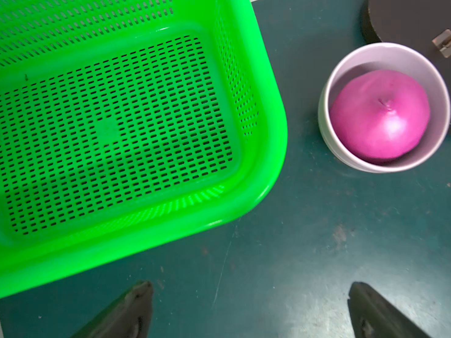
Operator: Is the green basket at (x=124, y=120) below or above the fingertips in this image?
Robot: above
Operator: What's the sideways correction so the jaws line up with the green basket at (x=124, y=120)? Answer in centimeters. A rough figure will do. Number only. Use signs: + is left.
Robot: 16
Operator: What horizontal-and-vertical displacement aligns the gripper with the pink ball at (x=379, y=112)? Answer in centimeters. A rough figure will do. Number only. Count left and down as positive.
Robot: (-11, -5)
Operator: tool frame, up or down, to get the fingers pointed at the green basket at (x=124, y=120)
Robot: up
